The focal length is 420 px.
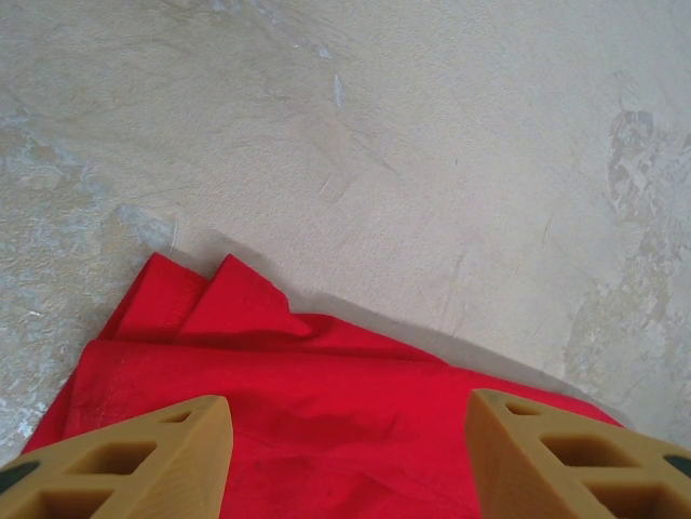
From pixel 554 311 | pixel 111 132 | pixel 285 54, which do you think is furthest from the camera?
pixel 554 311

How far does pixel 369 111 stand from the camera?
197 millimetres

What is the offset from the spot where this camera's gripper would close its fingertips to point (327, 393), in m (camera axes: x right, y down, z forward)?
(-0.007, 0.024, 0.087)

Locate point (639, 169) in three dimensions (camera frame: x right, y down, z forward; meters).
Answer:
(0.225, -0.066, 0.313)

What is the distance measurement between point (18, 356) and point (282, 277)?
0.10m

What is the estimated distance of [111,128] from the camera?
0.484 feet

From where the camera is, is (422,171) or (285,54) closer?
(285,54)

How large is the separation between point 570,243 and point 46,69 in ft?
0.97

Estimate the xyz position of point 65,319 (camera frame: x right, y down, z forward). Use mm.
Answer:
(-97, 22, 147)

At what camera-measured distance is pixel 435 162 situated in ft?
0.72

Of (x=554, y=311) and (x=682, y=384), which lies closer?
(x=554, y=311)

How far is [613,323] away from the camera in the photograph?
1.042 feet

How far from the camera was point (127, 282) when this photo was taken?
15.5cm

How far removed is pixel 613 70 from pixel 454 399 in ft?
0.81

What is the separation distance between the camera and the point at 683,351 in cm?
37.9

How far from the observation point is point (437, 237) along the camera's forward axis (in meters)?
0.23

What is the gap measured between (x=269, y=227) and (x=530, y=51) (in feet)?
0.62

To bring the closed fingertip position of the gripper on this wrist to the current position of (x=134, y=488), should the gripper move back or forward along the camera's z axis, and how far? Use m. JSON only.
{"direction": "back", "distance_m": 0.036}

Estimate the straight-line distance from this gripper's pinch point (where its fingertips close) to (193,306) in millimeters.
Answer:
84

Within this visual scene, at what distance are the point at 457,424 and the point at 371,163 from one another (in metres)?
0.14

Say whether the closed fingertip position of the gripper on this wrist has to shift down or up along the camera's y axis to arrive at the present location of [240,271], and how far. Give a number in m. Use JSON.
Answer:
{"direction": "up", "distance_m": 0.028}

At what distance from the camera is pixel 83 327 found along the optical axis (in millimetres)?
150

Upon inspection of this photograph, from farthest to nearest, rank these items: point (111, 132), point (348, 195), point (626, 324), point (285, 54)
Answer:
point (626, 324) → point (348, 195) → point (285, 54) → point (111, 132)

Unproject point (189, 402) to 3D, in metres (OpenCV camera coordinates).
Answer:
(-0.031, 0.030, 0.086)

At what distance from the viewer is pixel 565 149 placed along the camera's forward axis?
26.8 centimetres

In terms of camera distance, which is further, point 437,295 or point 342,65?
point 437,295

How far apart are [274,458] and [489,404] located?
0.13m
